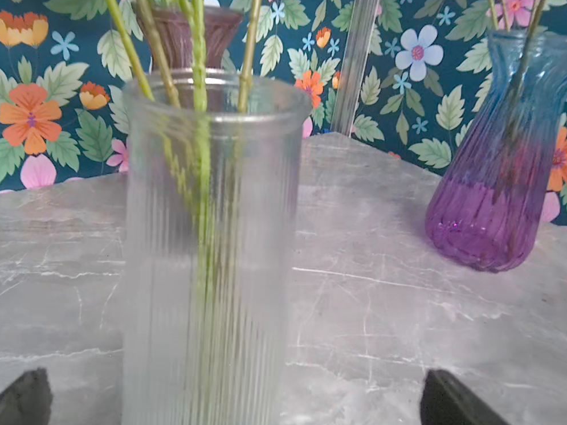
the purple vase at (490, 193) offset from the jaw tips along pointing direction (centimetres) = 27.3
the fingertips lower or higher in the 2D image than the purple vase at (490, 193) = lower
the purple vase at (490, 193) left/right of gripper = right
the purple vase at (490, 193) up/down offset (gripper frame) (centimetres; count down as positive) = 10.0
